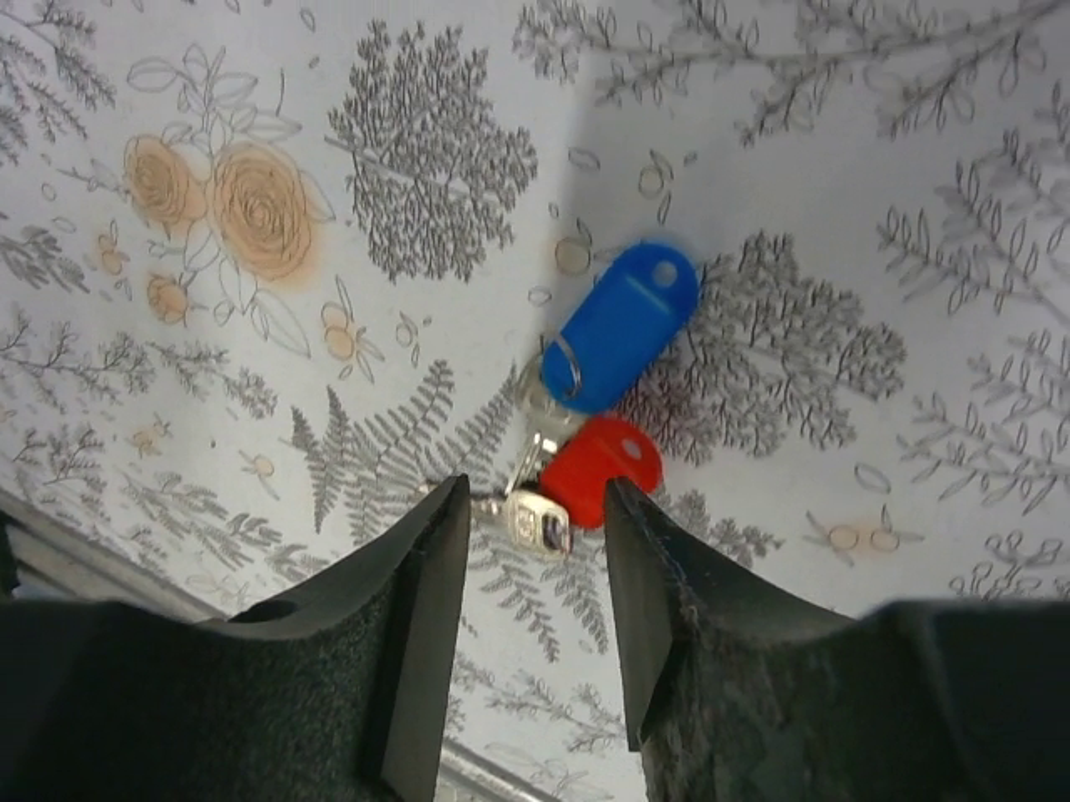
If you crop this photo from the bottom edge upward, is the red key near [607, 450] the last of the two to be cut away, compared with the blue key near [644, 299]? Answer: No
Scanning the photo from top to bottom, which of the red key near [607, 450] or the blue key near [644, 299] would you reach last? Answer: The red key
